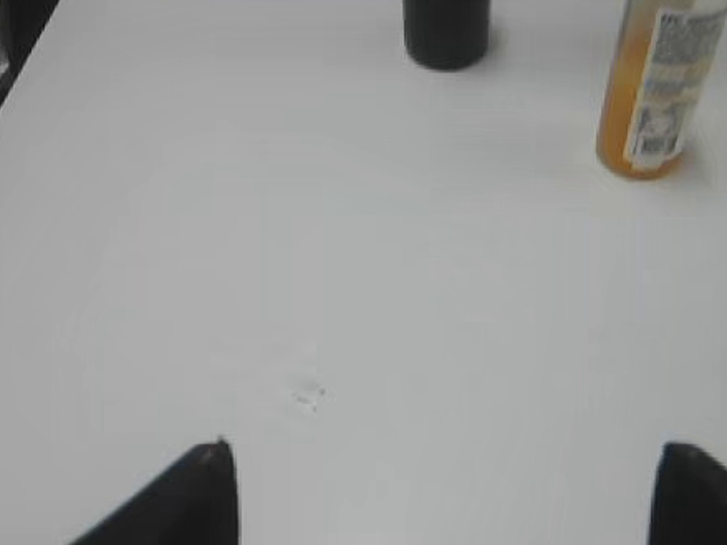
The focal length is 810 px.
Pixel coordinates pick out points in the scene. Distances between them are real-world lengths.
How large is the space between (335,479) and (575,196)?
0.735ft

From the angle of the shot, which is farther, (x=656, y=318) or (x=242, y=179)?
(x=242, y=179)

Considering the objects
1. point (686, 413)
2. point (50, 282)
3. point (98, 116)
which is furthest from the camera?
point (98, 116)

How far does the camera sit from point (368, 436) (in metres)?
0.38

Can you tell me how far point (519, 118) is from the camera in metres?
0.52

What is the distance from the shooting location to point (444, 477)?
0.36m

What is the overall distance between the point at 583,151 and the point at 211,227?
231 mm

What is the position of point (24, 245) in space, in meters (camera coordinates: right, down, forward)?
(-0.185, -0.014, 0.465)

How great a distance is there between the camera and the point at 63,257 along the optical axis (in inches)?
18.03

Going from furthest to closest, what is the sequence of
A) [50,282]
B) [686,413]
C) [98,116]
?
[98,116] → [50,282] → [686,413]

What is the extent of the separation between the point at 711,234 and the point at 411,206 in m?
0.17

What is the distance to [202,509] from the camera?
0.10 metres

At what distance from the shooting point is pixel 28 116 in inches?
21.04

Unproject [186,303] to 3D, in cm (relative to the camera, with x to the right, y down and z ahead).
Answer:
(-9.2, 1.7, 43.5)

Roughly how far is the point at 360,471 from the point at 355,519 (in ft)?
0.07

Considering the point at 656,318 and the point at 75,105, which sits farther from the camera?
the point at 75,105

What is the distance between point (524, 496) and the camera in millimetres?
356

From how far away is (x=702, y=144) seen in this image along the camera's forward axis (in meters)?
0.50

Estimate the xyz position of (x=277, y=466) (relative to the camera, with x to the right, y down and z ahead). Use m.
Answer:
(-0.039, 0.088, 0.373)

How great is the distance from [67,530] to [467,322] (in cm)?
20.8

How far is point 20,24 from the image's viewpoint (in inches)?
26.69

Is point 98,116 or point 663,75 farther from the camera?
point 98,116

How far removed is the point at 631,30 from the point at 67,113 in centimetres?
34.8
